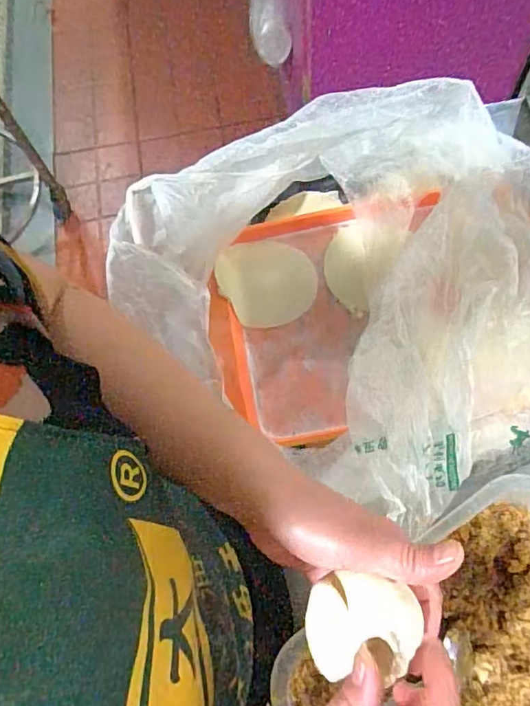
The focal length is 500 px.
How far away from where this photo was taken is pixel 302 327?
60.0 cm

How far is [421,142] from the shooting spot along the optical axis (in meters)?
0.609

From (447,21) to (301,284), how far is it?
1.070 m

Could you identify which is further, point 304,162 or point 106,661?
point 304,162

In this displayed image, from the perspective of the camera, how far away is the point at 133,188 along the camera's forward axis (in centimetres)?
52.6

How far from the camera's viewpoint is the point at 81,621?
21.5cm

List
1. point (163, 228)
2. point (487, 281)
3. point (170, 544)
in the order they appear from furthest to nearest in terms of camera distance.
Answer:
1. point (163, 228)
2. point (487, 281)
3. point (170, 544)

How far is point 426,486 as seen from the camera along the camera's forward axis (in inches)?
16.42

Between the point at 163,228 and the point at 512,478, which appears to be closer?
the point at 512,478

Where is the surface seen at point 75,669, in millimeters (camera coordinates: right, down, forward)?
(-79, 132, 206)

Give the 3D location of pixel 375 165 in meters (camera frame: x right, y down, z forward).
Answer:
(0.131, -0.219, 0.583)

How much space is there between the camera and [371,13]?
1.315 m

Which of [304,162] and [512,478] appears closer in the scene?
[512,478]

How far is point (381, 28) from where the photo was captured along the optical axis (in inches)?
52.73

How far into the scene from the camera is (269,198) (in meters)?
0.606

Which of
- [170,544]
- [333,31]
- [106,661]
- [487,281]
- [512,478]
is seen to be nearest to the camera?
[106,661]

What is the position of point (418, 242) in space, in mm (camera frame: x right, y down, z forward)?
(177, -127, 565)

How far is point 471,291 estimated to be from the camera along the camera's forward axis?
1.676ft

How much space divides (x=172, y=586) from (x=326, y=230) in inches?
19.96

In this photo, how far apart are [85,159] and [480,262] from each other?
1.667 metres

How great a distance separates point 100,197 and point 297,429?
1.589 meters

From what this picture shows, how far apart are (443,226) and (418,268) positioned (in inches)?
2.23

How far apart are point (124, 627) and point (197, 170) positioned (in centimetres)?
44.2
